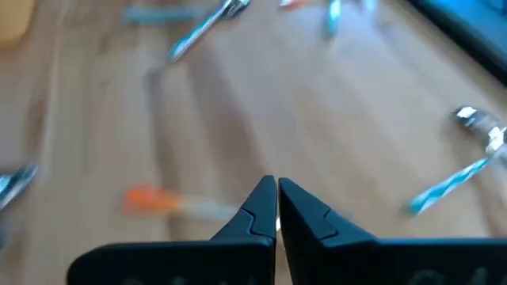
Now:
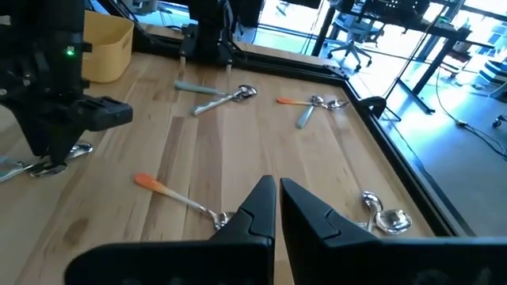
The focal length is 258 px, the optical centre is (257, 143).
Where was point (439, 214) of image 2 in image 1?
out of view
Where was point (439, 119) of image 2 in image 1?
out of view
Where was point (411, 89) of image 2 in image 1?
out of view
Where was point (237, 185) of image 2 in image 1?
[286, 155]
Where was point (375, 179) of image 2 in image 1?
[457, 84]
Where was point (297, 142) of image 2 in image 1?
[337, 59]
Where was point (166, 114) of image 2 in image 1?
[133, 69]
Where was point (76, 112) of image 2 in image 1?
moved
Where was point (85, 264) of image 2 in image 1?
on the gripper
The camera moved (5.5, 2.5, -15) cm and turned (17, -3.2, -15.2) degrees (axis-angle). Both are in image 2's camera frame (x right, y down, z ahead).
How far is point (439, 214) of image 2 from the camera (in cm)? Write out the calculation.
In image 1: out of view, so can't triangulate
Depth ≈ 39.4 cm
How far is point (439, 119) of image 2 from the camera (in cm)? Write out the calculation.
In image 1: out of view, so can't triangulate
Depth ≈ 275.6 cm
